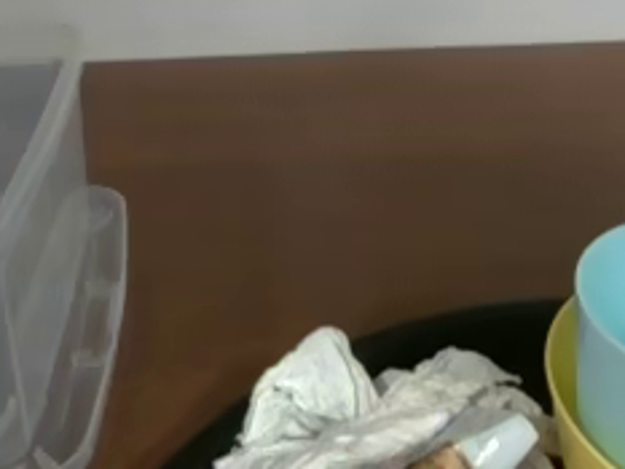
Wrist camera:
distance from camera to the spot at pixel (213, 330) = 14.9 inches
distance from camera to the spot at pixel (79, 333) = 14.5 inches
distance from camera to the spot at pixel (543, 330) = 13.9 inches
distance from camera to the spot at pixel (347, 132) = 20.5 inches
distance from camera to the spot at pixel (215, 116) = 21.3 inches
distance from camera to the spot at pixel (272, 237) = 17.1 inches
